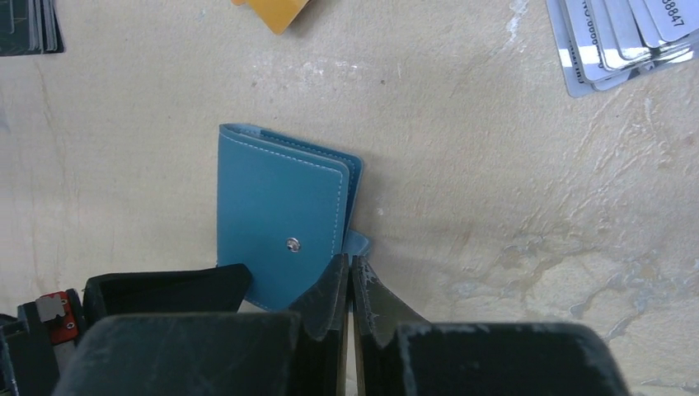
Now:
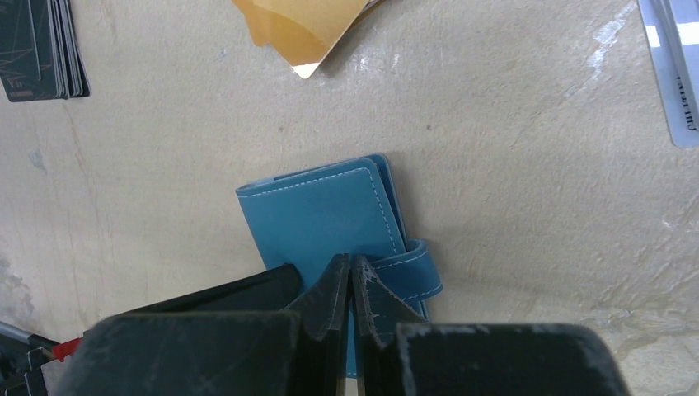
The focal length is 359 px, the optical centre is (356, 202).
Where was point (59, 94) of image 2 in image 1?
[32, 48]
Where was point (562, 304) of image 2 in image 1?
[491, 235]
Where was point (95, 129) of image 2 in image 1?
[67, 85]
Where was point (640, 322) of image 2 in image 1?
[550, 246]
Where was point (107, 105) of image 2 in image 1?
[82, 61]
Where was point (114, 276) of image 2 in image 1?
[78, 238]
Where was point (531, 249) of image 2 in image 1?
[466, 187]
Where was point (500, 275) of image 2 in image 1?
[441, 211]
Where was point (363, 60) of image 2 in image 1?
[328, 22]
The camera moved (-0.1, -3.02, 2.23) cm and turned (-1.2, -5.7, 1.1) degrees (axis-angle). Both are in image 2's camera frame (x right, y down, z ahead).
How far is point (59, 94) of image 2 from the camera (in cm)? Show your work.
In image 1: (32, 48)
Lens distortion: small
With the camera's turn undone = (32, 48) rotated by (1.2, 5.7, -1.1) degrees = (87, 57)
Shift in y = 57 - 94 = -37 px
Pixels from centre = 57 - 202 = -145 px
Depth = (focal length × move down - pixels from centre × move ahead) / shift = (359 × (-3.02) - (-145) × 2.23) / (-37) = (-1084.18 - (-323.35)) / (-37) = -760.83 / (-37) = 20.6 cm
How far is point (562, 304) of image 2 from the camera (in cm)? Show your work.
In image 1: (491, 235)
Lens distortion: small
With the camera's turn undone = (491, 235) rotated by (1.2, 5.7, -1.1) degrees = (534, 226)
Shift in y = 226 - 304 = -78 px
Pixels from centre = 226 - 202 = 24 px
Depth = (focal length × move down - pixels from centre × move ahead) / shift = (359 × (-3.02) - 24 × 2.23) / (-78) = (-1084.18 - 53.52) / (-78) = -1137.7 / (-78) = 14.6 cm
